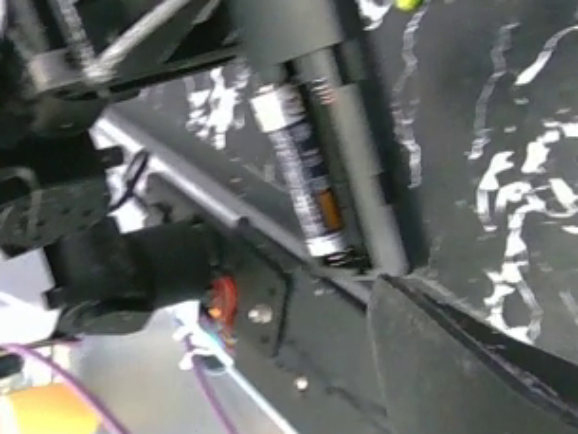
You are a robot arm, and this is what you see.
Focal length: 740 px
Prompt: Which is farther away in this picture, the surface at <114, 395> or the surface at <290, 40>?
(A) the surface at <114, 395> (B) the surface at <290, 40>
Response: (A)

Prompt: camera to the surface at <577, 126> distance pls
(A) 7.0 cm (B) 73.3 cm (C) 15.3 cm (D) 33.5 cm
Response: (D)

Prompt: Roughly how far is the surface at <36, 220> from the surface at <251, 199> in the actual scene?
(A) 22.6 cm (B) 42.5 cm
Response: (A)

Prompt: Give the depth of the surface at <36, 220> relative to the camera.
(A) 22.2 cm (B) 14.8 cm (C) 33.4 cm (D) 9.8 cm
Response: (C)

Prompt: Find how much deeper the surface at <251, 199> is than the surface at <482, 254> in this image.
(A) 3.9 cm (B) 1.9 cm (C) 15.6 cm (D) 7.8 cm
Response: (C)

